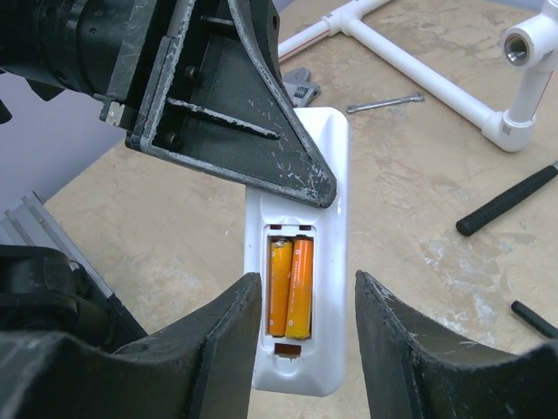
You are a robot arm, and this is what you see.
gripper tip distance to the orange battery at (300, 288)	2 centimeters
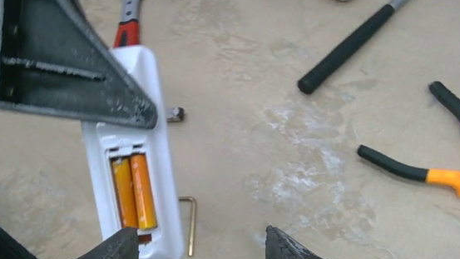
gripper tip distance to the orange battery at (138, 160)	8 centimeters
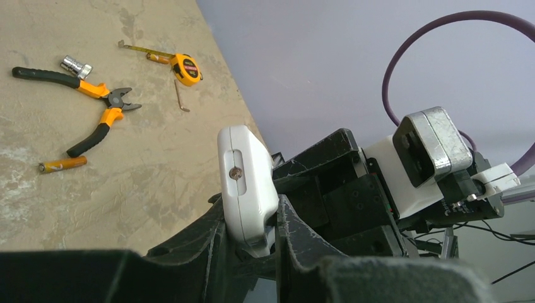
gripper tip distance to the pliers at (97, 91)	30 centimeters
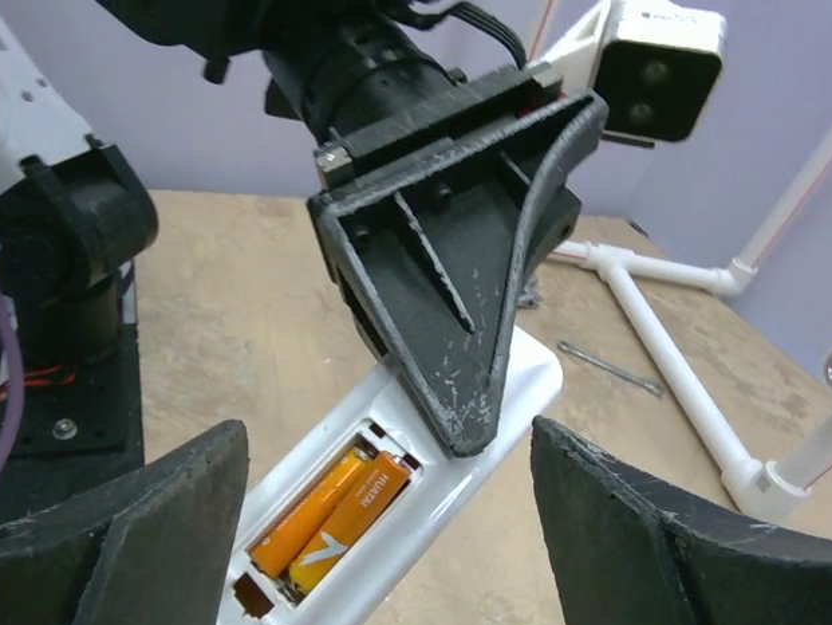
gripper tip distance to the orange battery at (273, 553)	5 centimeters
